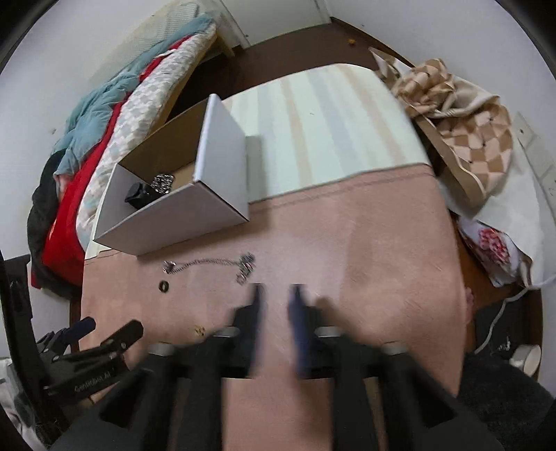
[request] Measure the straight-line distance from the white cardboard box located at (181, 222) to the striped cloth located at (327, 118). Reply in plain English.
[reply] Looks like 0.18 metres.
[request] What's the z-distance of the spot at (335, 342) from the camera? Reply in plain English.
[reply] Around 0.07 metres.
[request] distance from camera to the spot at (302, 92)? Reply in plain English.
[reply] About 0.23 metres from the camera.
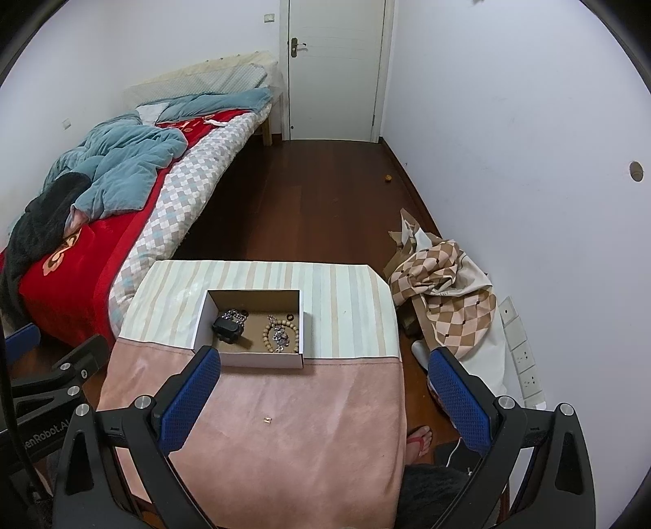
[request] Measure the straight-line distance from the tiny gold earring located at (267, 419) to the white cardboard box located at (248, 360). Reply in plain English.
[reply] Looks like 0.10 metres.
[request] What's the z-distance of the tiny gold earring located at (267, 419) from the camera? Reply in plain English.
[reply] Around 0.35 metres.
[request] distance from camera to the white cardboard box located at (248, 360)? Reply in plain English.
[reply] About 0.37 metres from the camera.
